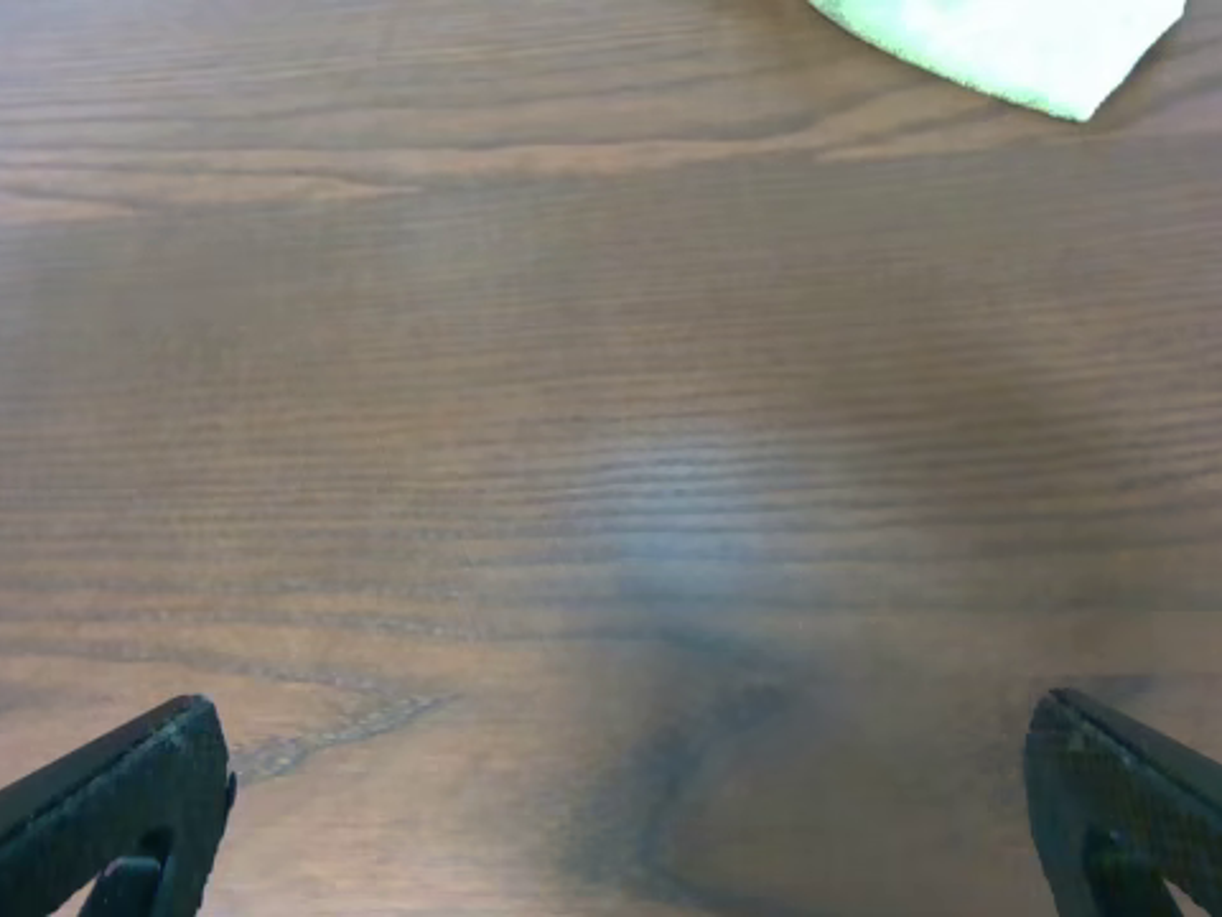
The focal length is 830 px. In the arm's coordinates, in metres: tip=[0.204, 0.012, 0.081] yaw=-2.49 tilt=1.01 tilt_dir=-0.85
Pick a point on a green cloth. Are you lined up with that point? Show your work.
Green cloth: at (1042, 52)
Spot straight below the gripper: (661, 866)
Offset right in the picture ≈ 0.142 m
Offset up in the picture ≈ 0.255 m
Picture right, in the arm's axes = (cos(yaw), sin(yaw)) = (cos(-2.49), sin(-2.49)) = (-0.795, -0.606)
Picture up, in the arm's axes = (-sin(yaw), cos(yaw)) = (0.606, -0.795)
Move = offset right * picture right + offset up * picture up = 0.142 * (-0.795, -0.606) + 0.255 * (0.606, -0.795) = (0.042, -0.289) m
Goal = tip + move = (0.204, 0.012) + (0.042, -0.289) = (0.246, -0.277) m
Distance to move = sqrt(0.042^2 + (-0.289)^2) = 0.292 m
Lined up (within 0.02 m)? 0.292 >= 0.02, so no
